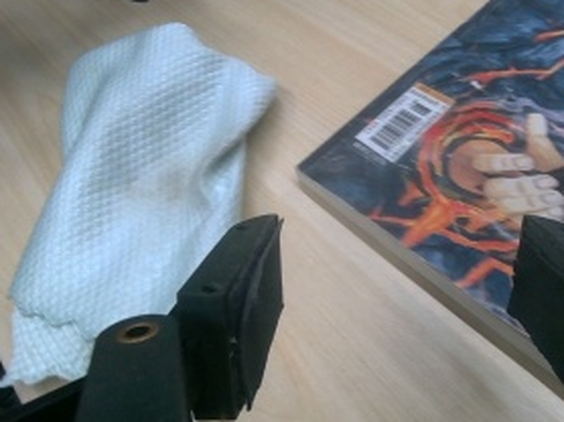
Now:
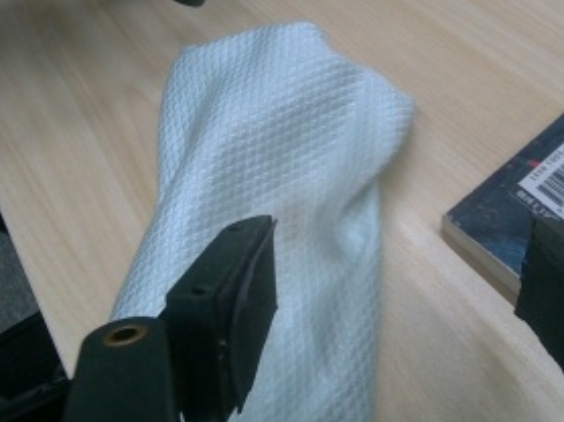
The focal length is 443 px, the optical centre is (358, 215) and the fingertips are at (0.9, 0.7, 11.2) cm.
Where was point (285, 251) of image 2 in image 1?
[168, 208]
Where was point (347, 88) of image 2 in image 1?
[214, 74]
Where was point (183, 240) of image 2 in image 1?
[75, 203]
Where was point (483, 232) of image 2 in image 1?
[325, 176]
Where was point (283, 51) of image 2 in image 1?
[157, 47]
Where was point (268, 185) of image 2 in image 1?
[152, 157]
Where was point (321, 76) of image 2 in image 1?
[190, 65]
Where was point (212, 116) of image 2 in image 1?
[98, 103]
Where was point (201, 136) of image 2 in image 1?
[90, 120]
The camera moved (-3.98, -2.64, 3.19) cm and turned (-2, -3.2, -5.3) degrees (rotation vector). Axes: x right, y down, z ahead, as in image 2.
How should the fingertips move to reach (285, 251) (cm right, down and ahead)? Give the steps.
In image 1: (168, 208)
Lens distortion: small
Corrected for the turn = (168, 208) rotated by (2, 3.2, 5.3) degrees = (198, 177)
Shift in x = 198 - 285 = -87 px
Pixels from centre = 198 - 358 = -160 px
Depth = (focal length * move right - pixels from centre * move ahead) / shift = (443 * (-3.98) - (-160) * 3.19) / (-87) = (-1763.14 - (-510.4)) / (-87) = -1252.74 / (-87) = 14.4 cm
Right of the camera = (x - centre x) * depth / focal length = (285 - 358) * 14.4 / 443 = -2.4 cm
Down from the camera = (y - centre y) * depth / focal length = (251 - 215) * 14.4 / 443 = 1.2 cm
From the fingertips = (right, down, depth) - fingertips = (-2.4, 1.2, 14.4) - (0.9, 0.7, 11.2) = (-3.3, 0.5, 3.2) cm
Is that point where the fingertips would close? no
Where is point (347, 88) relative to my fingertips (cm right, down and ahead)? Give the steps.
In image 1: (214, 74)
Lens distortion: small
Corrected for the turn = (214, 74) rotated by (2, 3.2, 5.3) degrees = (253, 48)
Shift in x = 253 - 347 = -94 px
Pixels from centre = 253 - 358 = -105 px
Depth = (focal length * move right - pixels from centre * move ahead) / shift = (443 * (-3.98) - (-105) * 3.19) / (-94) = (-1763.14 - (-334.95)) / (-94) = -1428.19 / (-94) = 15.2 cm
Right of the camera = (x - centre x) * depth / focal length = (347 - 358) * 15.2 / 443 = -0.4 cm
Down from the camera = (y - centre y) * depth / focal length = (88 - 215) * 15.2 / 443 = -4.4 cm
From the fingertips = (right, down, depth) - fingertips = (-0.4, -4.4, 15.2) - (0.9, 0.7, 11.2) = (-1.3, -5.1, 4.0) cm
Is that point where the fingertips would close? no
